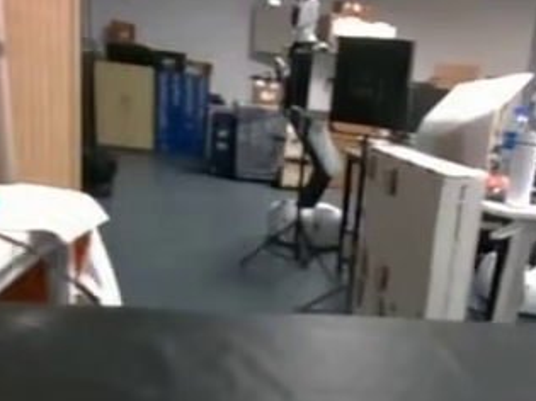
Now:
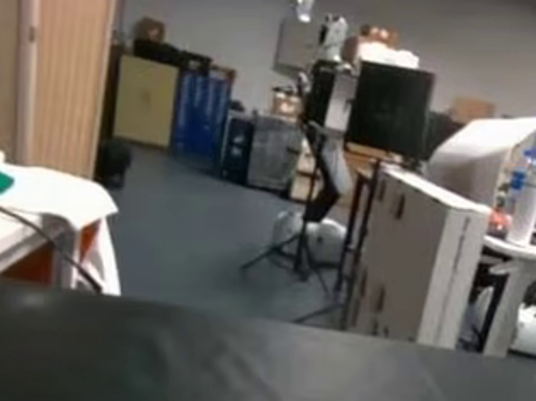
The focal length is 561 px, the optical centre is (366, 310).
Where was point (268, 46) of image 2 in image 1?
[241, 35]
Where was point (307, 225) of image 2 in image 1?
[301, 211]
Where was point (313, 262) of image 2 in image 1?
[312, 248]
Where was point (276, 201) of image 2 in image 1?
[268, 191]
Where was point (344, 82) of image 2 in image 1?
[322, 61]
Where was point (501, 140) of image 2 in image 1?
[488, 101]
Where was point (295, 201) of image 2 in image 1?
[286, 189]
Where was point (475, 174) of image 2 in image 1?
[465, 139]
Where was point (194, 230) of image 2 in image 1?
[189, 230]
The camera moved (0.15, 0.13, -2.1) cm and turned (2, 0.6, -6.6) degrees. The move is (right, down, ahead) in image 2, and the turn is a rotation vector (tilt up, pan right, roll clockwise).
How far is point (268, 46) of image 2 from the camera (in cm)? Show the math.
In image 1: (241, 35)
Lens distortion: small
Without the rotation = (241, 35) rotated by (-2, -0.6, 6.6) degrees = (268, 46)
Disparity in x = 268 − 268 = 0 px, too small to triangulate
Depth ≈ 643.1 cm
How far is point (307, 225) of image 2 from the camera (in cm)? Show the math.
In image 1: (301, 211)
Lens distortion: small
Without the rotation = (301, 211) rotated by (-2, -0.6, 6.6) degrees = (306, 224)
Disparity in x = 306 − 307 = -1 px, too small to triangulate
Depth ≈ 356.8 cm
